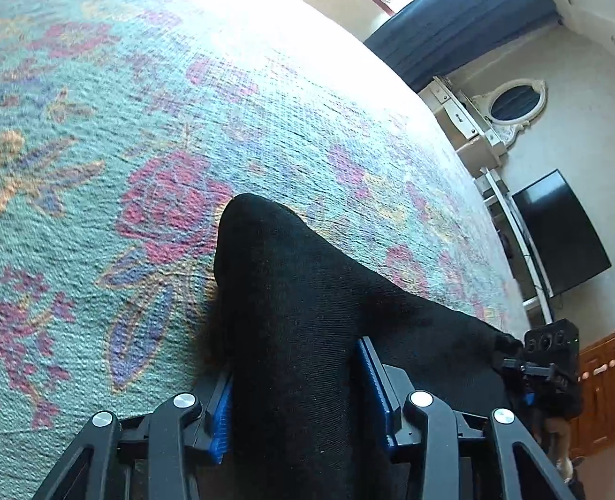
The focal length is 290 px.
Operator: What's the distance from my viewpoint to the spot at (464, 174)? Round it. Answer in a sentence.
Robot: The camera is separated from the spot at (464, 174) by 97 cm.
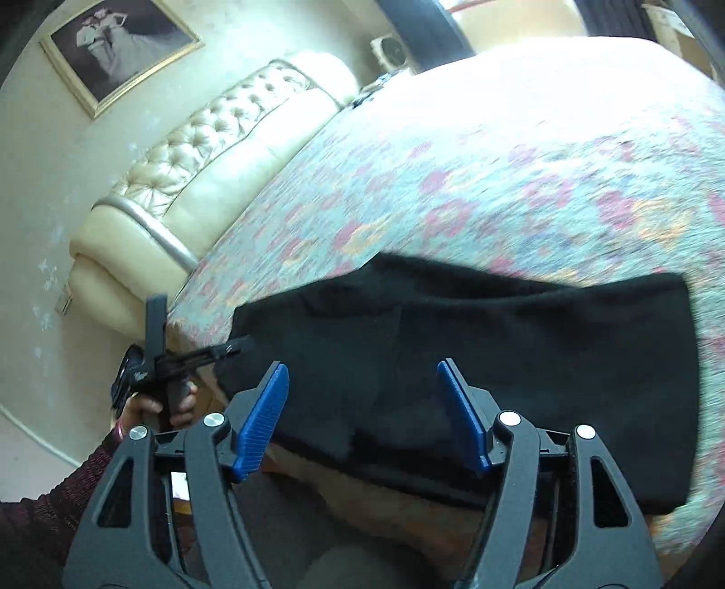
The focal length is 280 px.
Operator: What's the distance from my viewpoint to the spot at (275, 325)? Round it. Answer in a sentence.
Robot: The camera is separated from the spot at (275, 325) by 40 cm.
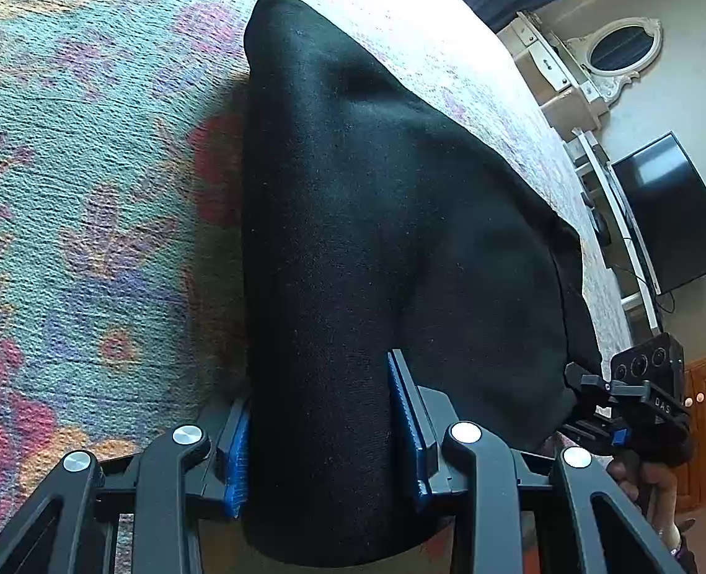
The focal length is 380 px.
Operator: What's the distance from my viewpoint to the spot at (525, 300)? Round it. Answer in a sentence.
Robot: The camera is separated from the spot at (525, 300) by 23 cm.
